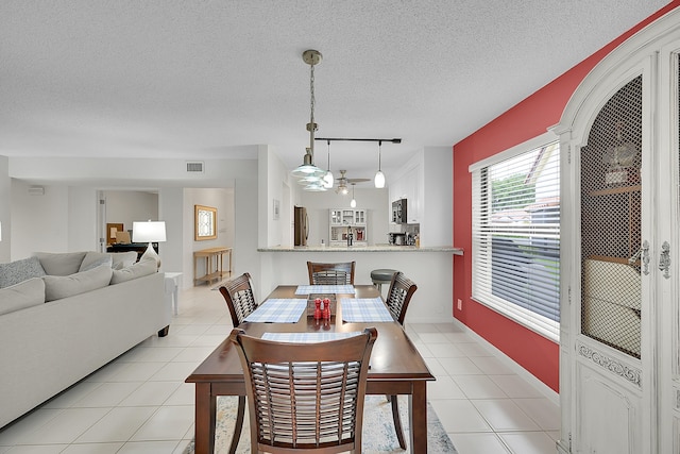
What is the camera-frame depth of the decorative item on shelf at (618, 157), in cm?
150.1
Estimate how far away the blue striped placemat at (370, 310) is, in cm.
217.4
